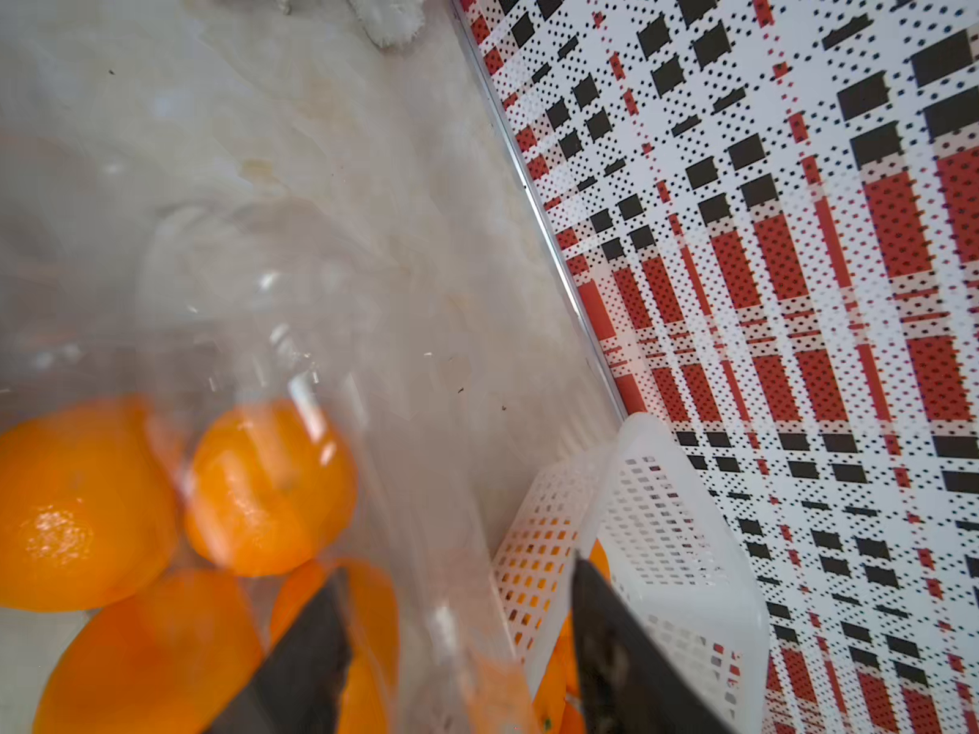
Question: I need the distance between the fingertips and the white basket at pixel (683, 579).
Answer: 38.2 cm

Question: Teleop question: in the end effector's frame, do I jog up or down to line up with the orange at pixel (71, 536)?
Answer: down

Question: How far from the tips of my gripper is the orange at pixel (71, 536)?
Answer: 13.5 cm

